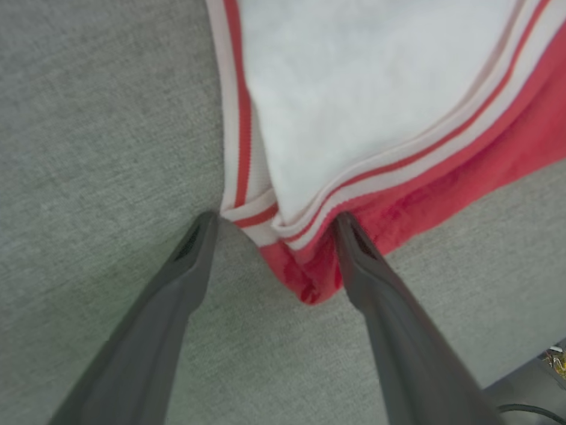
<question>Which would the camera see as farther away: point (x=237, y=347) or point (x=550, y=335)?</question>
<answer>point (x=550, y=335)</answer>
<question>Point (x=65, y=152) — depth (metres)? Digits only.</question>
<answer>0.076</answer>
<question>Could you estimate how far point (x=146, y=200) is from the camera (metres)? Digits only.</question>
<answer>0.085</answer>
<question>how far apart point (x=146, y=200) and point (x=237, y=347)
In metres, please. Digits only.</question>
<answer>0.065</answer>
